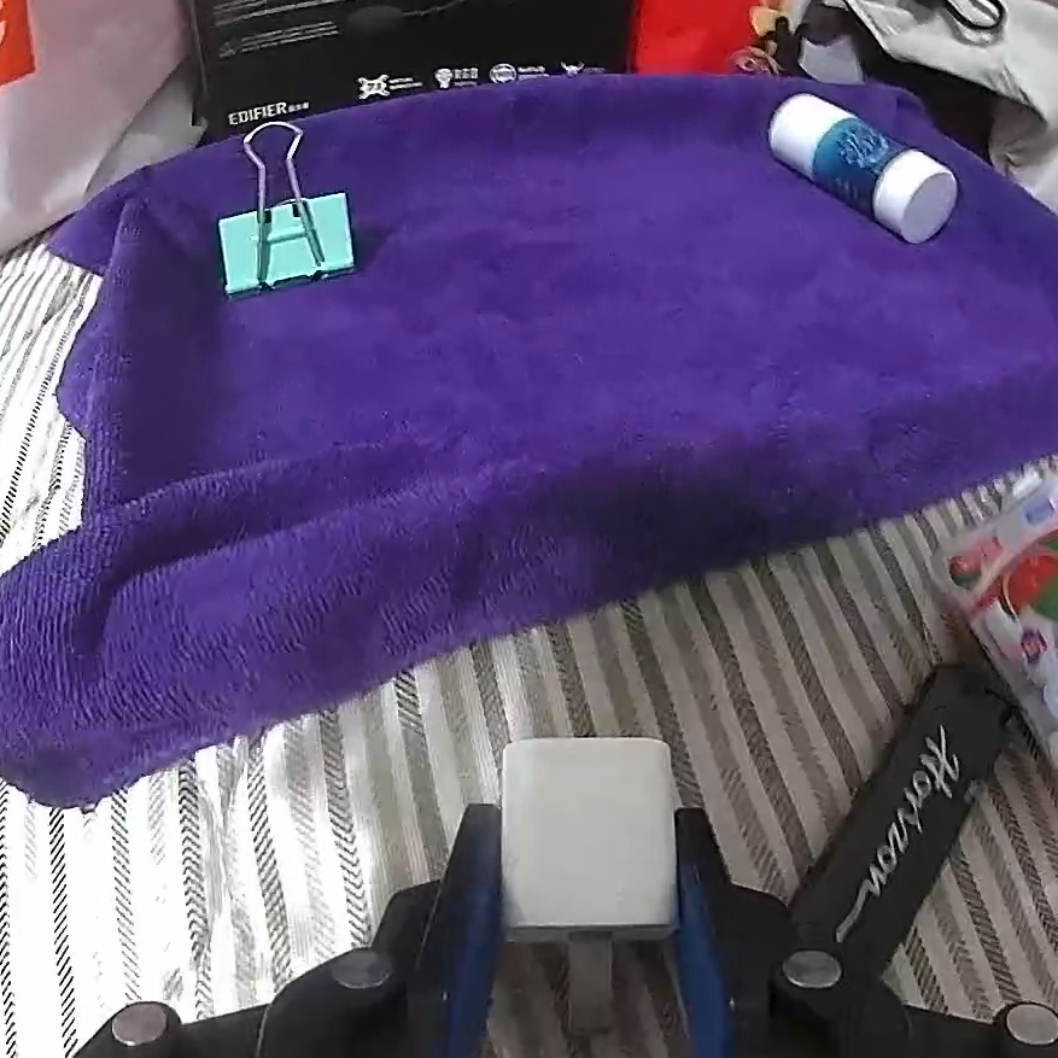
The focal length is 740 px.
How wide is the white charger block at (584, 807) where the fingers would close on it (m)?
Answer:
Around 0.025 m across.
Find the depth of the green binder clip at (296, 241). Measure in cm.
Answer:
Looks like 19.3 cm.
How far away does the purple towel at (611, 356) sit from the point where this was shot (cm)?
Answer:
Somewhere near 18.6 cm.
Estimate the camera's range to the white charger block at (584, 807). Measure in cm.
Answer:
Somewhere near 10.7 cm.
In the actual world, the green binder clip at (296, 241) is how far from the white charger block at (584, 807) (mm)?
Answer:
That's roughly 192 mm.
